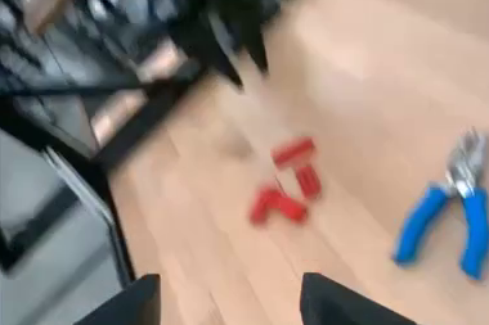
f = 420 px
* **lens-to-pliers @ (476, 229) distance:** 0.321m
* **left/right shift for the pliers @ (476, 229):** right by 0.206m
